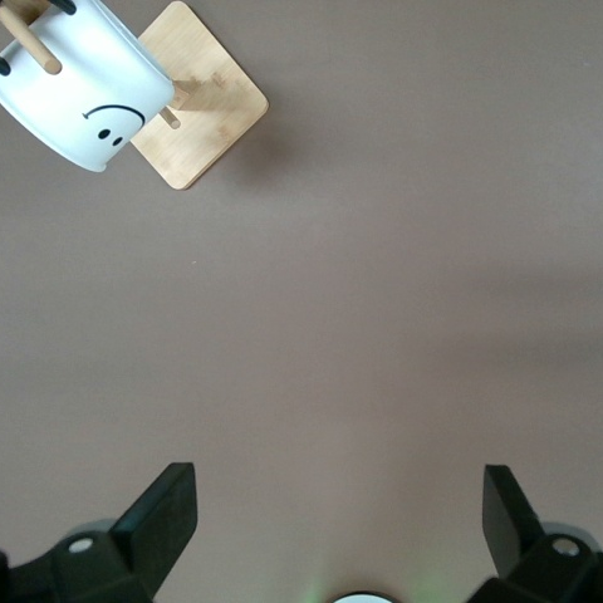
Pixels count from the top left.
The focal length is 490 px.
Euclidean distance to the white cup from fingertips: 292 mm
